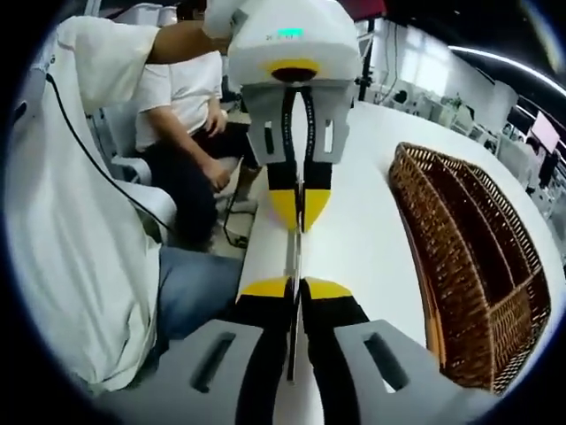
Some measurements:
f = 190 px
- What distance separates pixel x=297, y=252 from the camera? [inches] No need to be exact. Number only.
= 5
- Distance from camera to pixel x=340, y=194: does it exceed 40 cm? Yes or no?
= No.
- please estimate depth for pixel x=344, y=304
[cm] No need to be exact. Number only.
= 8
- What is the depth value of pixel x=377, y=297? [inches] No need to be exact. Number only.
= 6
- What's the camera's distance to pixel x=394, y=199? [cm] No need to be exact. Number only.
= 23
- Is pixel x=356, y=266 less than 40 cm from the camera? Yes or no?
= Yes.
